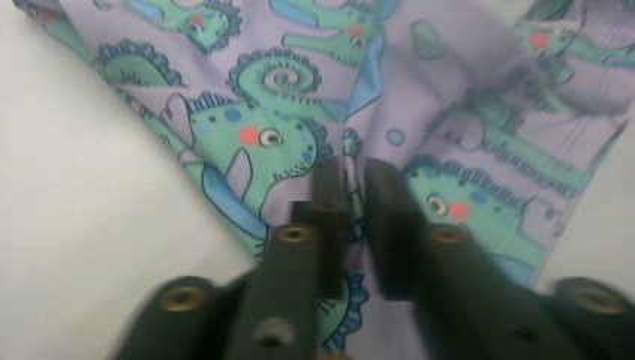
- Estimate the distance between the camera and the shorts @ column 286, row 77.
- 15.6 cm
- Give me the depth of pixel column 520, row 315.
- 5.1 cm
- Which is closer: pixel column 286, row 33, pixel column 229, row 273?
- Pixel column 229, row 273
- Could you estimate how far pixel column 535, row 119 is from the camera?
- 15.3 cm
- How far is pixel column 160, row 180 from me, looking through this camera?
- 13.3 cm
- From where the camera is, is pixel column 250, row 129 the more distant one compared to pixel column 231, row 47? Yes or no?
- No
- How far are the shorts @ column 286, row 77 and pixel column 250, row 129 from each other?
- 4.2 cm
